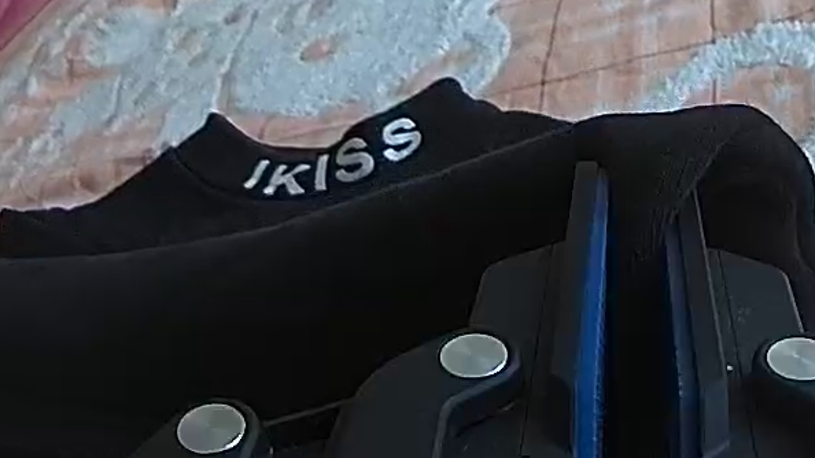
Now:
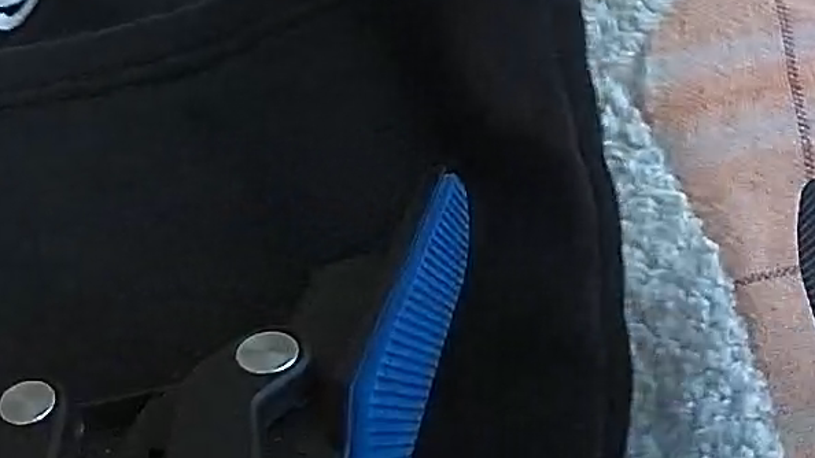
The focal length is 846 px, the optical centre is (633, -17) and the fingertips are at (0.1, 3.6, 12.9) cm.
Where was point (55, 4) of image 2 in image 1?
[433, 145]
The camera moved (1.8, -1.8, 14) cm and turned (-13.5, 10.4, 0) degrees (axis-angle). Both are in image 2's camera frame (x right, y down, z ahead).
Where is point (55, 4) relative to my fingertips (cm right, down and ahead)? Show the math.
In image 1: (433, 145)
Lens distortion: too large to triangulate
Depth: about 19.6 cm
Right of the camera: about -16.2 cm
Down from the camera: about 0.6 cm
From the fingertips = (right, down, depth) - fingertips = (-16.2, 0.6, 19.6) - (0.1, 3.6, 12.9) = (-16.3, -3.0, 6.7) cm
Is that point where the fingertips would close? no
